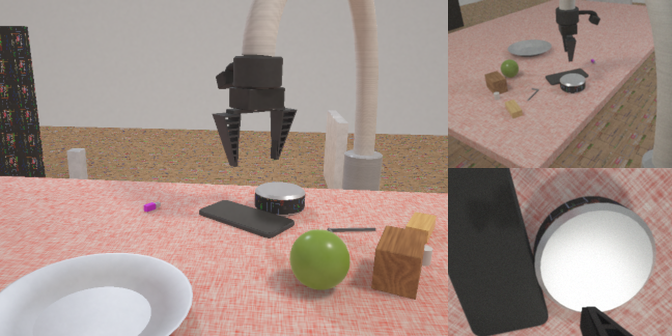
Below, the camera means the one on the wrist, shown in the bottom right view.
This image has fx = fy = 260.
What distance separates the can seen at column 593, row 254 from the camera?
18.3 centimetres
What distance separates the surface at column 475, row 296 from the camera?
21.5 centimetres
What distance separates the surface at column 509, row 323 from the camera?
22.8 centimetres
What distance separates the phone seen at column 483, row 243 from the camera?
19.8 centimetres
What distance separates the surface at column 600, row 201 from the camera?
18.0 centimetres
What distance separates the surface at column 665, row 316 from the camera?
25.3 centimetres
